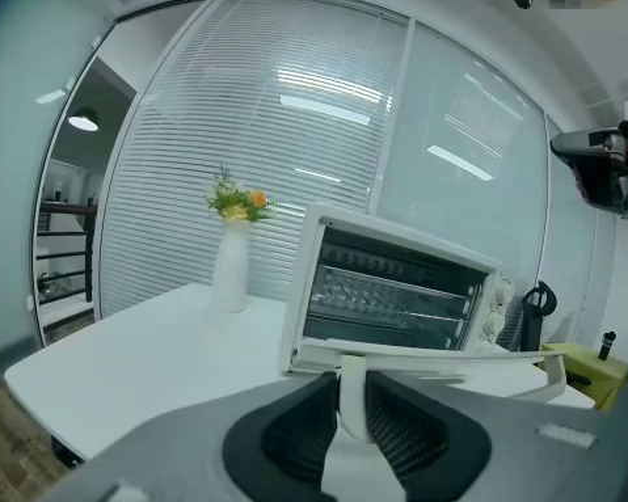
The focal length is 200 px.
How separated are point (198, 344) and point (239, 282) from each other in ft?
0.652

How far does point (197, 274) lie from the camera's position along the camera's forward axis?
690 millimetres

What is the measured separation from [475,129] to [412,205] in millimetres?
556

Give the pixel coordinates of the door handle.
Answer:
(350,389)

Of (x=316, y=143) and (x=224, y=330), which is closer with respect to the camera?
(x=224, y=330)

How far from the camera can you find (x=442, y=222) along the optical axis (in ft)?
2.270

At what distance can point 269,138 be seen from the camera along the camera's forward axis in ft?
2.251

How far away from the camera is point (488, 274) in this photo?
0.281 metres

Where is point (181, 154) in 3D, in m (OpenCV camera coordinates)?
(-0.502, -0.372, 0.670)

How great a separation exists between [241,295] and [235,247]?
130 mm

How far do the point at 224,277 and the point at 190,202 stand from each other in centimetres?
37.9

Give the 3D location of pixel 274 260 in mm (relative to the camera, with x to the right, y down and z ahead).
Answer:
(-138, 31, 694)

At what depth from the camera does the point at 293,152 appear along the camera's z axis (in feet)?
2.261

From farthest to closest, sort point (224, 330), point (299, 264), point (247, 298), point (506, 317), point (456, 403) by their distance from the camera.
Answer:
point (506, 317)
point (247, 298)
point (224, 330)
point (299, 264)
point (456, 403)

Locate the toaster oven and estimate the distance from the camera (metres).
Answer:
(390,292), 0.317 metres

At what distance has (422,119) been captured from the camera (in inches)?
26.86

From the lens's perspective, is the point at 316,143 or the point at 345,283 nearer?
the point at 345,283

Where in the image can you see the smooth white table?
(122,361)

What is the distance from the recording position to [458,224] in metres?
0.693

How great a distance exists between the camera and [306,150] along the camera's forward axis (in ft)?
2.264
